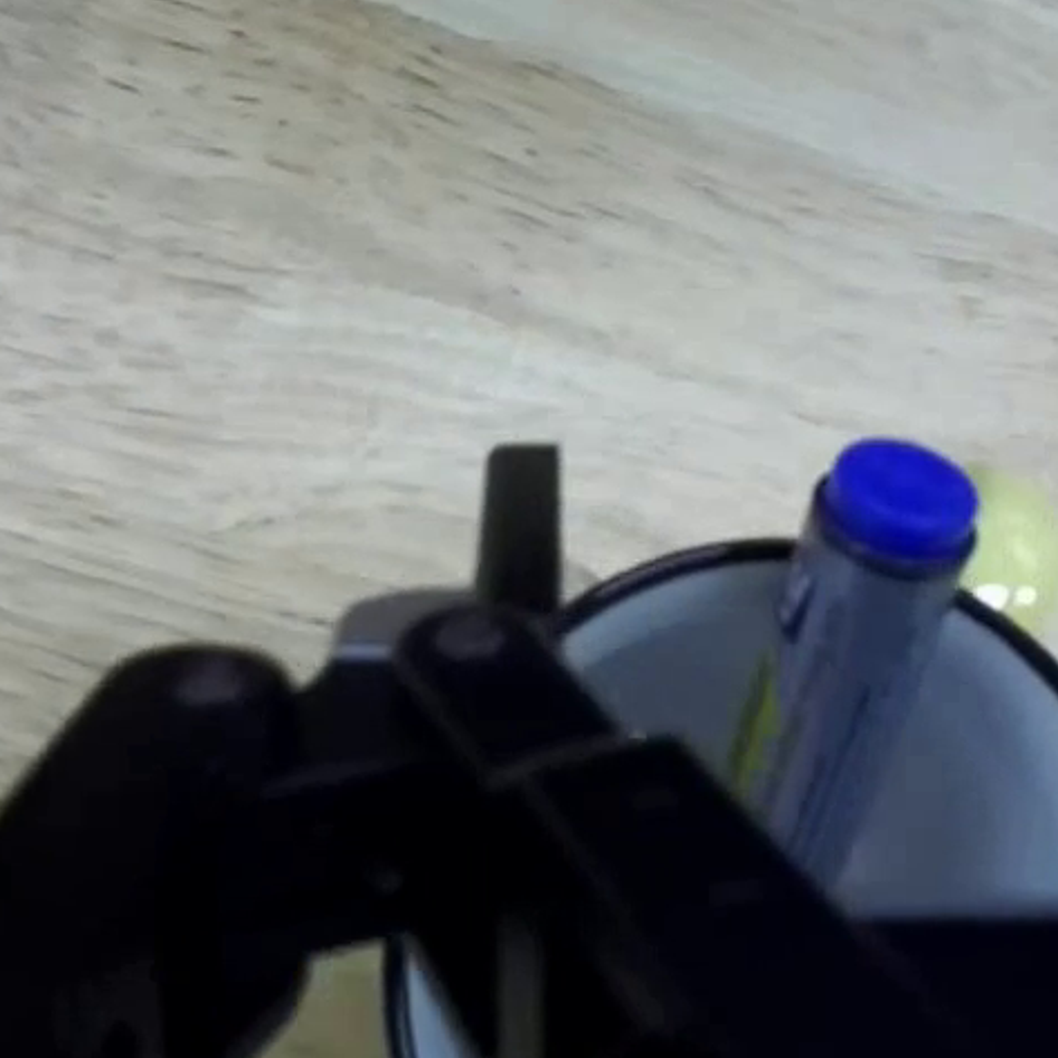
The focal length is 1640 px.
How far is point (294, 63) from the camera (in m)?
0.295
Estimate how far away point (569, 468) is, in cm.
28.7
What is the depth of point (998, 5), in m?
0.329
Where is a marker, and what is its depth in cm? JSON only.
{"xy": [851, 656], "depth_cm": 18.4}
